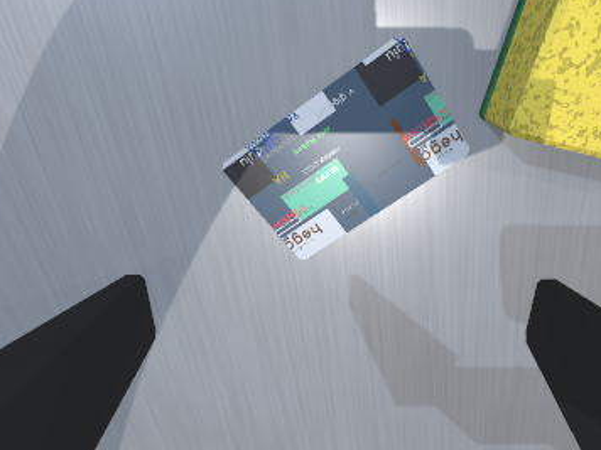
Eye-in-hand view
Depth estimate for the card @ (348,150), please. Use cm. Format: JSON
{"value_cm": 16.8}

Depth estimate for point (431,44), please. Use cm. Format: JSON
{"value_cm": 15.1}

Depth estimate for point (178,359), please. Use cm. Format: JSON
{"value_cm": 21.8}

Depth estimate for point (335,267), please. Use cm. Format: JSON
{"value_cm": 19.1}

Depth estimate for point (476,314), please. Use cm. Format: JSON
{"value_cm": 19.8}

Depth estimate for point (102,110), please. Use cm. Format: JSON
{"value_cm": 16.9}

